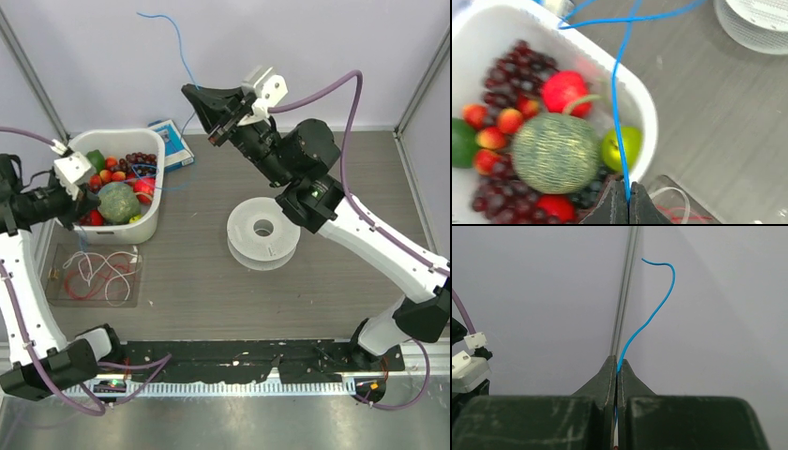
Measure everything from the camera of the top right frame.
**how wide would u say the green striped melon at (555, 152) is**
About 11.5 cm

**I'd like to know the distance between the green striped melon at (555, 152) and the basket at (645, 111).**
About 12.6 cm

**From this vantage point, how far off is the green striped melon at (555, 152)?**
About 38.0 cm

